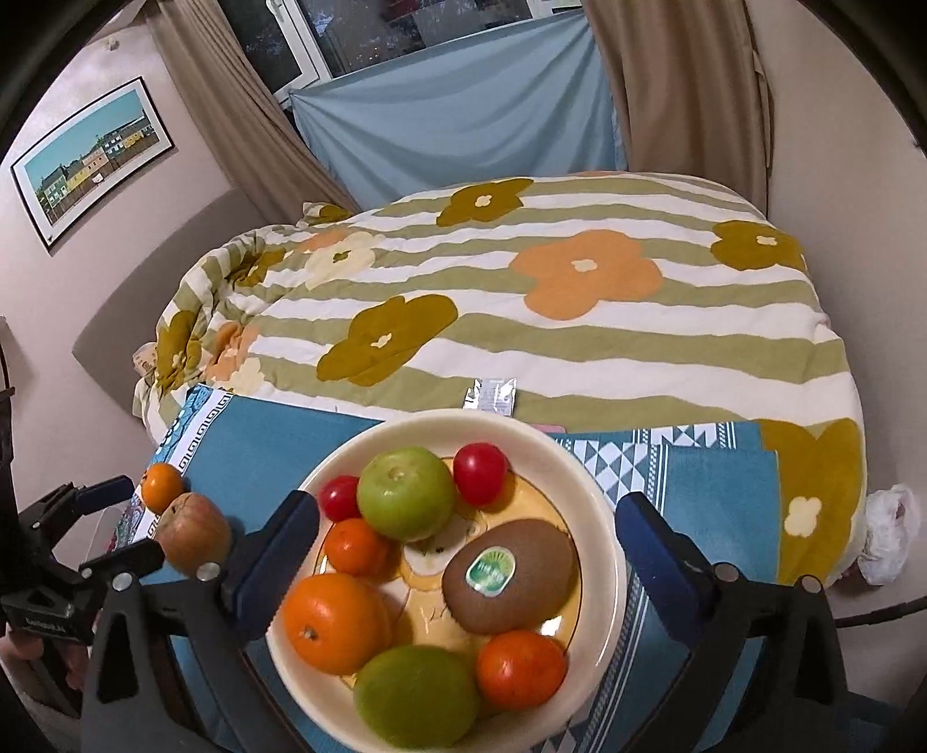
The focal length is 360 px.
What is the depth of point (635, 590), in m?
0.14
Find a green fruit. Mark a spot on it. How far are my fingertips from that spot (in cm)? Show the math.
Where the fingertips would meet: pixel (466, 494), depth ≈ 12.9 cm
Green fruit: pixel (407, 492), depth ≈ 16.7 cm
Forward = object depth - fingertip depth = 16.7 - 12.9 = 3.8 cm
Right of the fingertips ≈ -2.9 cm
Down from the fingertips ≈ 1.0 cm
Distance = sqrt(forward^2 + right^2 + down^2) = sqrt(3.8^2 + (-2.9)^2 + 1.0^2) = 4.9 cm
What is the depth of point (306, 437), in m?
0.29
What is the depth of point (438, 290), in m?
0.69
